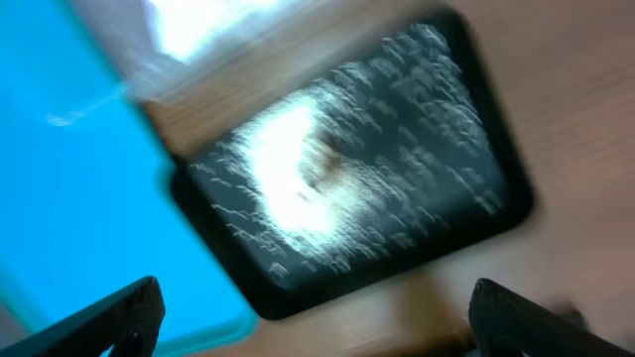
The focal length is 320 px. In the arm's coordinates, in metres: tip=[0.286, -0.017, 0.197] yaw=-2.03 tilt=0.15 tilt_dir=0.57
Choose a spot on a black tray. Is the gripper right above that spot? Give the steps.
Black tray: pixel (367, 178)
Going straight down, the gripper lands at: (345, 138)
Offset right in the image ≈ 0.022 m
Offset up in the image ≈ -0.037 m
Image right, in the arm's axes = (cos(yaw), sin(yaw)) = (cos(-2.03), sin(-2.03)) = (-0.443, -0.896)
Image up, in the arm's axes = (-sin(yaw), cos(yaw)) = (0.896, -0.443)
Move = offset right × image right + offset up × image up = 0.022 × (-0.443, -0.896) + (-0.037) × (0.896, -0.443) = (-0.043, -0.003) m
Goal = tip + move = (0.286, -0.017) + (-0.043, -0.003) = (0.243, -0.020) m
Length of the move = √((-0.043)² + (-0.003)²) = 0.043 m
Lined up (within 0.02 m)? 0.043 ≥ 0.02, so no
